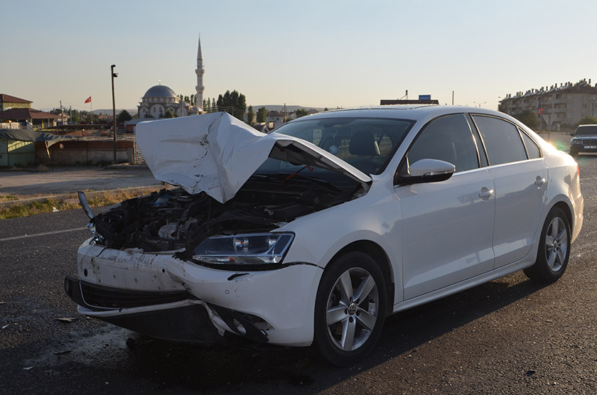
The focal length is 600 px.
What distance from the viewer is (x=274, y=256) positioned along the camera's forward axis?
3.43 meters

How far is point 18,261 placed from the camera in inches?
265

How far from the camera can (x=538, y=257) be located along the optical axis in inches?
220

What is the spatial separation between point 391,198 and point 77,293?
2.23 metres

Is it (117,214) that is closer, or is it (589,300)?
(117,214)

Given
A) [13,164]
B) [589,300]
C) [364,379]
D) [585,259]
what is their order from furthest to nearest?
[13,164] > [585,259] > [589,300] > [364,379]

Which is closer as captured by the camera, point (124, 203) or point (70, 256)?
point (124, 203)

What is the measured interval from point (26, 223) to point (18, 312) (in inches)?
200

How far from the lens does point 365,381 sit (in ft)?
11.9

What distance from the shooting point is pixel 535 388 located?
3.53 meters

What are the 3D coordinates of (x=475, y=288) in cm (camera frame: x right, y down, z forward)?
(169, 88, 574)

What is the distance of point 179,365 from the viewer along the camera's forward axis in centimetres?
389

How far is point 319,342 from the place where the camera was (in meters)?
3.64

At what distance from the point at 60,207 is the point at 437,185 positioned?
9394 mm

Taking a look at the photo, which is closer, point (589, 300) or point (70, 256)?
point (589, 300)

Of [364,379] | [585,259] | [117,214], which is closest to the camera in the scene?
[364,379]

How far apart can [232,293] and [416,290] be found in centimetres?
155

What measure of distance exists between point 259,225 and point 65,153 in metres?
65.1

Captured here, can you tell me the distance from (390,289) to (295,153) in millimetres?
1151

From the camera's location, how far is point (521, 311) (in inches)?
196

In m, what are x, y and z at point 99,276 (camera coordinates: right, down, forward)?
(-1.30, 0.51, 3.92)

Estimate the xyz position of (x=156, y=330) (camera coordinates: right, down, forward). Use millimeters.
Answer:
(-852, 797, 3578)

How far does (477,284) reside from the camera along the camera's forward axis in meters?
4.92
